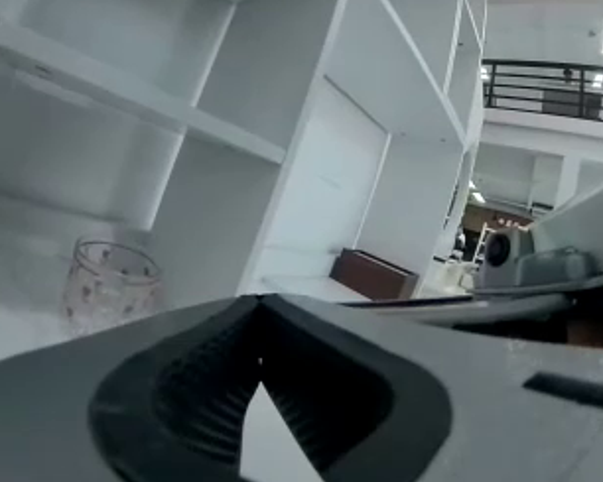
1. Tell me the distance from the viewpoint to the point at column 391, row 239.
~94 centimetres
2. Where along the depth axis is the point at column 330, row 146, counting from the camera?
~74 centimetres
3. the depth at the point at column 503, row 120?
~344 centimetres
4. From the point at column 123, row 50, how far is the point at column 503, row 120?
~448 centimetres
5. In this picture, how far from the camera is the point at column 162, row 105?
~18 centimetres
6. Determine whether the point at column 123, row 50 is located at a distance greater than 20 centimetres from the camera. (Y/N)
Y
